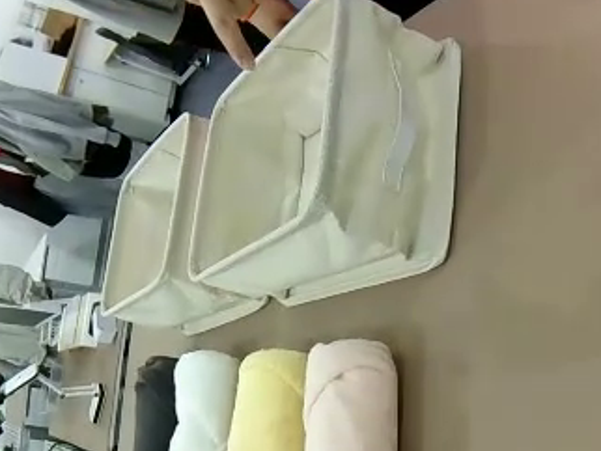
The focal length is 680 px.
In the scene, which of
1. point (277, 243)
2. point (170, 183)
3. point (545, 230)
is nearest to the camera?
point (545, 230)

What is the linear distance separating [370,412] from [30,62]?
429.9cm

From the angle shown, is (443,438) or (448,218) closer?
(443,438)

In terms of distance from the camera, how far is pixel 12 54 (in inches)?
162.89

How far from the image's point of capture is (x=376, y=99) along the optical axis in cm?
52.8

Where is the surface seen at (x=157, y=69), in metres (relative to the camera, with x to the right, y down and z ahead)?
(-0.971, -1.078, 4.512)

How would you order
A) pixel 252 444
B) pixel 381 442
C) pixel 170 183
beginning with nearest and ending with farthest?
pixel 381 442 < pixel 252 444 < pixel 170 183

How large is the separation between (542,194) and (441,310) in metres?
0.126

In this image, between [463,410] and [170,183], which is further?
[170,183]

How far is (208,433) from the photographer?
0.739m

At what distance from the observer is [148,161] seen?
37.18 inches

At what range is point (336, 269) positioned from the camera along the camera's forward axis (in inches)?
22.41

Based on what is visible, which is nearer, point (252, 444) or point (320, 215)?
point (320, 215)

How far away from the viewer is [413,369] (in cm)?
53.8

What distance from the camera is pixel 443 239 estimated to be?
53.0cm

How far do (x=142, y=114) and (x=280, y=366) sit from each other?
13.117 ft

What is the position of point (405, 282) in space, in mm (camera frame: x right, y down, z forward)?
(90, 48, 574)

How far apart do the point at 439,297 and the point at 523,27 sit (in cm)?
23.4

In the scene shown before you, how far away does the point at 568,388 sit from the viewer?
0.399 meters

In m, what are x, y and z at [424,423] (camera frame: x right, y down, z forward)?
(0.097, 0.154, 0.506)

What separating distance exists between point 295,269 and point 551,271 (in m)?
0.230

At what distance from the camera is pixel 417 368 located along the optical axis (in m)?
0.533

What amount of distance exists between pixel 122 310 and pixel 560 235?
24.23 inches
